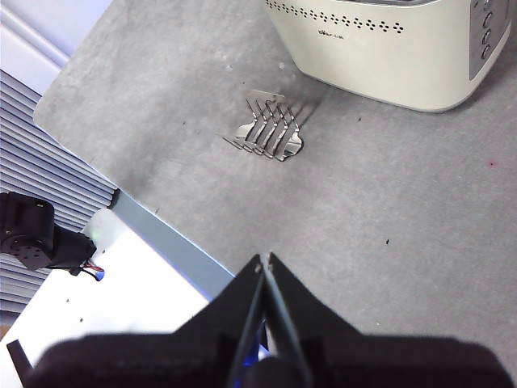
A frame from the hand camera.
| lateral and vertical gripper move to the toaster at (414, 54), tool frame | Right 13.7 centimeters; up 6.9 centimeters |
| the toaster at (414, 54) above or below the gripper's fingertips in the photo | Above |
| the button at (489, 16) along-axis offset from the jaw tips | 25.2 centimeters |
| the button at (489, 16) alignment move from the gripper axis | Right 19.8 centimeters; up 10.1 centimeters |
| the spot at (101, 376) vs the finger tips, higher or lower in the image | Lower |
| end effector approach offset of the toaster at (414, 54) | 25.8 centimeters |
